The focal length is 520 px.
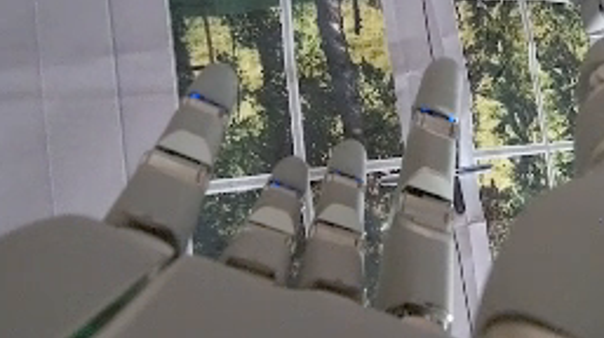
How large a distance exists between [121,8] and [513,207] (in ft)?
1.537

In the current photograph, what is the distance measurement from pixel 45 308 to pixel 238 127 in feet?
1.577

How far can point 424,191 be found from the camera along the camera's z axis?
0.437 feet

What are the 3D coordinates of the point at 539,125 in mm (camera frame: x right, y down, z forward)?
(314, -53, 641)

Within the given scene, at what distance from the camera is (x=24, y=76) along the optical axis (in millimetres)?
494

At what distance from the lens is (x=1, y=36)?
492 mm

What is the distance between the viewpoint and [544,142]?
0.640 meters

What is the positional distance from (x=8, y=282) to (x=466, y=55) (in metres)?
0.620

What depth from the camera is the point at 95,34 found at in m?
0.513

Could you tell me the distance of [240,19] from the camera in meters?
0.555

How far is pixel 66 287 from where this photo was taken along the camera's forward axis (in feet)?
0.238

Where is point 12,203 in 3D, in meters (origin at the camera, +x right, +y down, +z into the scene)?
(-0.225, 0.025, 0.484)

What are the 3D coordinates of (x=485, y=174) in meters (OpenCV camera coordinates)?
(0.227, 0.007, 0.610)

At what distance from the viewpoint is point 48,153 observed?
49.4cm

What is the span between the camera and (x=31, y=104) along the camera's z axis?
49.4 centimetres

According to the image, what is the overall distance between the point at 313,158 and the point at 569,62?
396mm
